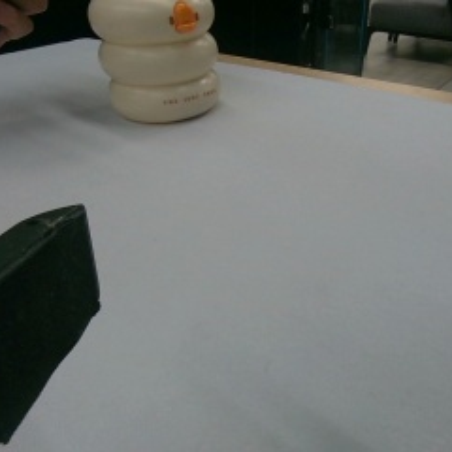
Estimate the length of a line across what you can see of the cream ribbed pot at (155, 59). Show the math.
Actual size ≈ 9.7 cm
Edge pixels: (100, 62), (215, 62)
Apparent size = 215 - 100 = 115 px
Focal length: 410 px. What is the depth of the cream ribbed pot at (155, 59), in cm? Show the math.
Distance = focal length * actual size / apparent size = 410 * 9.7 / 115 = 34.6 cm
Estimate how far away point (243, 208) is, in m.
0.251
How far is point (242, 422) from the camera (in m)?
0.141
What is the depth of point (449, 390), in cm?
14.8
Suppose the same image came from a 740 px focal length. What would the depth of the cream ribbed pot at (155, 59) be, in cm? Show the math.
Distance = focal length * actual size / apparent size = 740 * 9.7 / 115 = 62.4 cm
